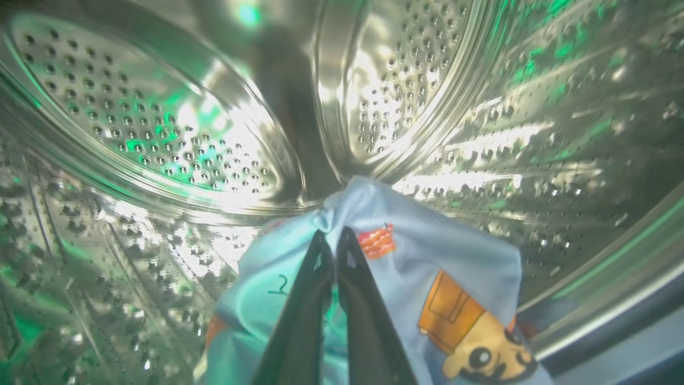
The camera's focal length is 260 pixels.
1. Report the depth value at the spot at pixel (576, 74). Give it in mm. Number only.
200
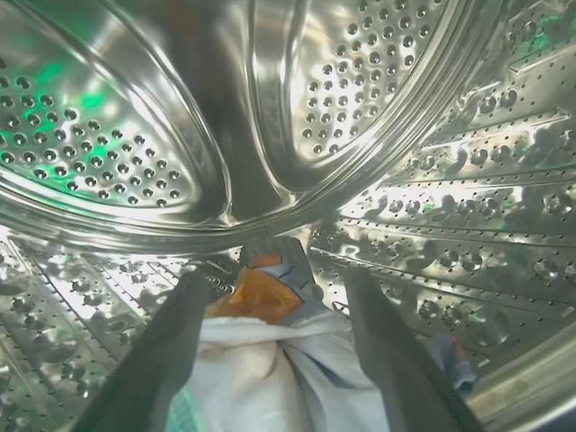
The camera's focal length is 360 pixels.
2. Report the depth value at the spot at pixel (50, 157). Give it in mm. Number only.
296
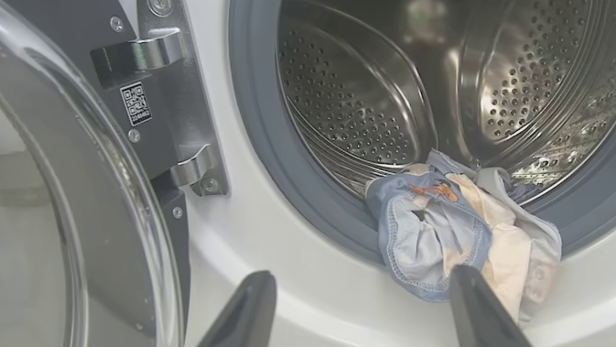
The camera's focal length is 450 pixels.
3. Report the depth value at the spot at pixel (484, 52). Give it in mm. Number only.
620
